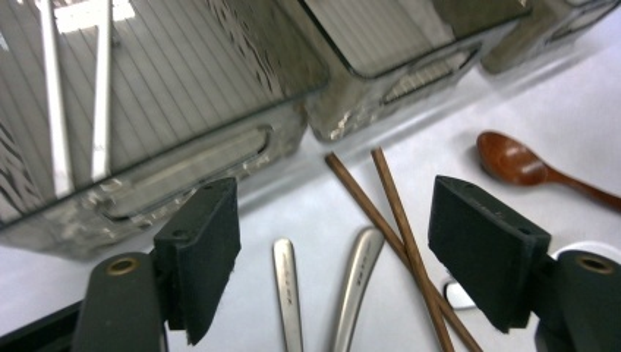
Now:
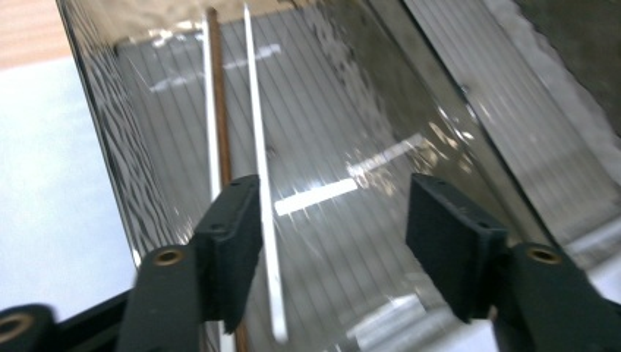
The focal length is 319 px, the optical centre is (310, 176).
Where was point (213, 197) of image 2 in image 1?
[50, 84]
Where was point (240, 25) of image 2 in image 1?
out of view
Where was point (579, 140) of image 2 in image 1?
[421, 36]
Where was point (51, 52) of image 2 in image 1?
out of view
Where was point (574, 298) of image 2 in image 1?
on the gripper
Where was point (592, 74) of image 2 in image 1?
out of view
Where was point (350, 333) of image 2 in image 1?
hidden
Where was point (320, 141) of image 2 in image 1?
[170, 36]
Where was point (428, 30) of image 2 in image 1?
out of view
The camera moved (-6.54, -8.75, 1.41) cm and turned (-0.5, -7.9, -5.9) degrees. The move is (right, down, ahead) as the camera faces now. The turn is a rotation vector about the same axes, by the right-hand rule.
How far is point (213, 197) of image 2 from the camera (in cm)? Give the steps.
Match in image 1: (50, 84)
Lens distortion: small
Corrected for the turn = (50, 84) rotated by (0.5, 7.9, 5.9) degrees = (125, 68)
Disparity in y = 68 - 197 = -129 px
Pixels from centre = 68 - 176 = -108 px
Depth = (focal length * move down - pixels from centre * move ahead) / disparity = (319 * (-8.75) - (-108) * 1.41) / (-129) = (-2791.25 - (-152.28)) / (-129) = -2638.97 / (-129) = 20.5 cm
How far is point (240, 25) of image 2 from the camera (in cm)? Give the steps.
Match in image 1: out of view, so can't triangulate
Depth by eye ≈ 25.3 cm
